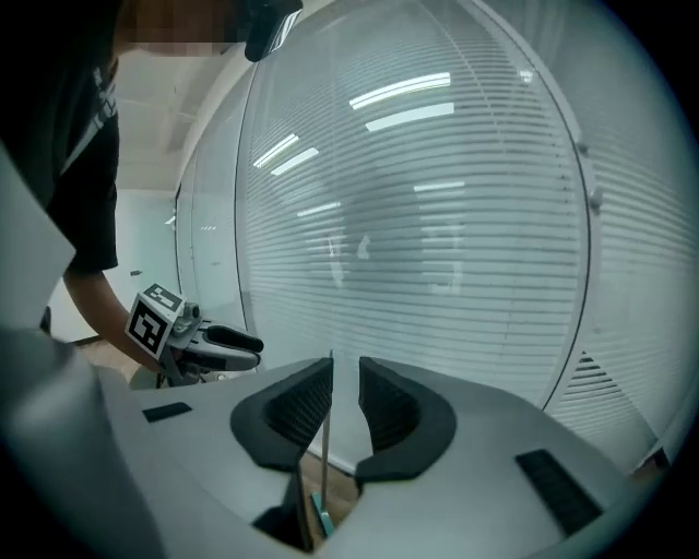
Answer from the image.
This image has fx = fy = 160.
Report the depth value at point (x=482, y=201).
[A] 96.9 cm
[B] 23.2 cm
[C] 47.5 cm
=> B
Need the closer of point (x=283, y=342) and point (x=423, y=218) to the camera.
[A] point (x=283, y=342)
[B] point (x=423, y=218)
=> B
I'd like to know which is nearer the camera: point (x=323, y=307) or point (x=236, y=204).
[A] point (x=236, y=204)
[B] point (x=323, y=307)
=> B
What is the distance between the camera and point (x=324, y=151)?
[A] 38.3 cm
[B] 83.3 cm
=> A
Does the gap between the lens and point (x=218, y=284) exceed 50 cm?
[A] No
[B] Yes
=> B
